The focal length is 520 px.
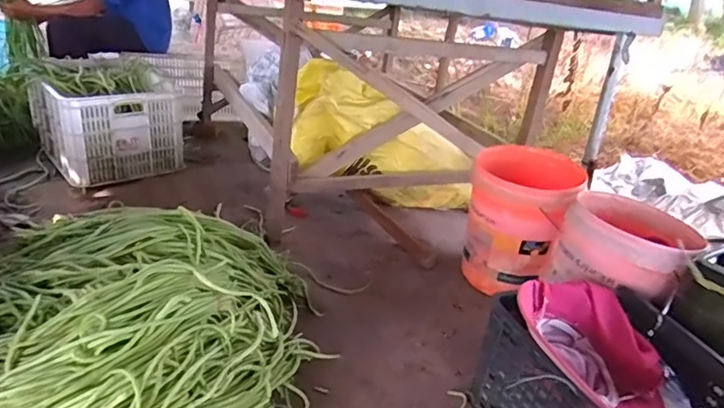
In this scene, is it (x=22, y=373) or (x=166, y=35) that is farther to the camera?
(x=166, y=35)

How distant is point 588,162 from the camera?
2429mm

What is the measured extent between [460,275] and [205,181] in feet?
3.645

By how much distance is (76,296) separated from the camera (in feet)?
2.810

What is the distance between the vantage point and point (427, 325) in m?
1.367

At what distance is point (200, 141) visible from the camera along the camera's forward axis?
2510 millimetres

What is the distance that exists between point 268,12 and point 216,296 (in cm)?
193.4

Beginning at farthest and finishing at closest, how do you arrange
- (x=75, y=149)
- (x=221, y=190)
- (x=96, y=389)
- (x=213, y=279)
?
(x=221, y=190) → (x=75, y=149) → (x=213, y=279) → (x=96, y=389)

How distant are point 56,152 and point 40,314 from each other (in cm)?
122.3

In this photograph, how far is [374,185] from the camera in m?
1.825

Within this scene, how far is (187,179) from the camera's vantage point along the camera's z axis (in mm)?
2046

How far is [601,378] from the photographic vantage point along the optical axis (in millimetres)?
1044

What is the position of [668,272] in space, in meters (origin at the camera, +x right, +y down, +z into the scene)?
(0.679, 0.153, 1.144)

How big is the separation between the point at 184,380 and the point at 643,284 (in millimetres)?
1019

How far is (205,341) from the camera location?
847 millimetres

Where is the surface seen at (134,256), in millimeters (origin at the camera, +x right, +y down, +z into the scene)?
(-459, 106, 1041)

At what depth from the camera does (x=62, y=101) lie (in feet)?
5.482

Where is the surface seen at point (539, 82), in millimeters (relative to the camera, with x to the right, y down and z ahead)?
(675, -464, 1966)

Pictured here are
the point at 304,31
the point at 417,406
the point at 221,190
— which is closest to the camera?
the point at 417,406

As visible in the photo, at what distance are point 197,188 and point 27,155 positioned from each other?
0.689 metres

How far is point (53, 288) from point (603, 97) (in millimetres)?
2242

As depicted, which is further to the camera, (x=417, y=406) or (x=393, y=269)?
(x=393, y=269)

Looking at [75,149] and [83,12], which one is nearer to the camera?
[75,149]
